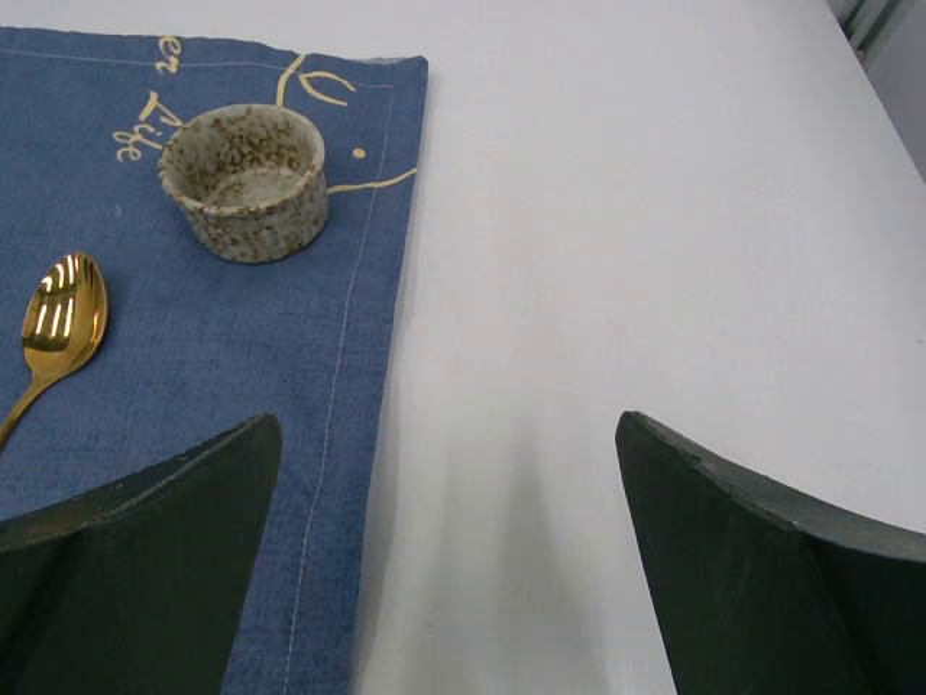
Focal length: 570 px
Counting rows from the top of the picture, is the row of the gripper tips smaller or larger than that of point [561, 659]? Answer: The row number is smaller for the gripper tips.
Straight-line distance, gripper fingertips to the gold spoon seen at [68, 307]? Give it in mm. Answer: Looks like 181 millimetres.
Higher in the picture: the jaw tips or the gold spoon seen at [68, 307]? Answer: In the picture, the gold spoon seen at [68, 307] appears higher than the jaw tips.
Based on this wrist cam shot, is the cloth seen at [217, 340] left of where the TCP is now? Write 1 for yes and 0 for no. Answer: 1
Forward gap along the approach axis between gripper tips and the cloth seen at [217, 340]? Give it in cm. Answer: Looks like 7.7 centimetres.
